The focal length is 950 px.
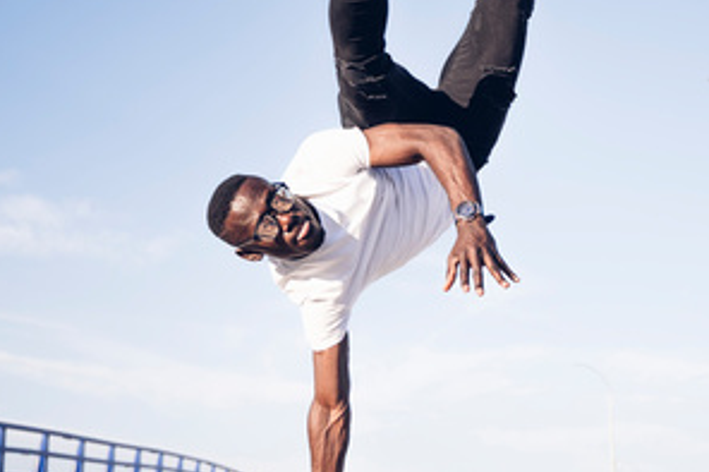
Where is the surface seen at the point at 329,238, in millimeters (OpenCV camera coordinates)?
(-105, 0, 4674)

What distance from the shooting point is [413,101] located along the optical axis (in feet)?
17.1

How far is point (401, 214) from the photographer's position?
500 centimetres

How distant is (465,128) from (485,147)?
8.9 inches

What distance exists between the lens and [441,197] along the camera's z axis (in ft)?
17.1

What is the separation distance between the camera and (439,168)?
14.8 ft

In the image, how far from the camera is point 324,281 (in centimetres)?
475

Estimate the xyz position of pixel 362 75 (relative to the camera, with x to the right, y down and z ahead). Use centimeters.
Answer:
(6, -85, 502)

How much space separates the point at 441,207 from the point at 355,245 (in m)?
0.69

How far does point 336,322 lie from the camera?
4.83 meters

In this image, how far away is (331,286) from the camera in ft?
15.6

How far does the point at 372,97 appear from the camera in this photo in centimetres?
508

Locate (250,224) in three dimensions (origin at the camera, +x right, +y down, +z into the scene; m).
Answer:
(-0.46, -0.07, 4.53)

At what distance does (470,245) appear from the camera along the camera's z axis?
4.09 m
